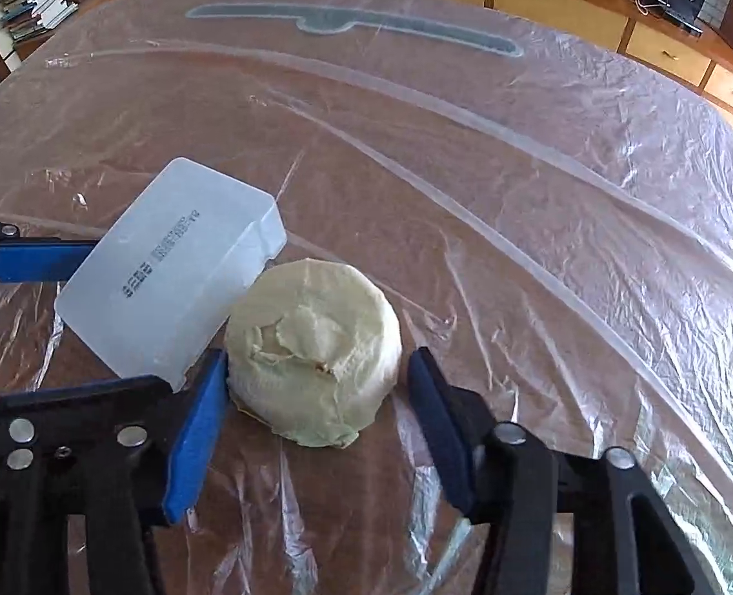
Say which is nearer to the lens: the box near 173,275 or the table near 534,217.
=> the box
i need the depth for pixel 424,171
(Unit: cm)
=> 16.4 centimeters
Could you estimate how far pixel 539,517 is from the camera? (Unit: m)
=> 0.058 meters
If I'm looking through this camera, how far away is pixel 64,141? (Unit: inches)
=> 7.1 inches
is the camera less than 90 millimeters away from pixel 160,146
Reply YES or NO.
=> NO
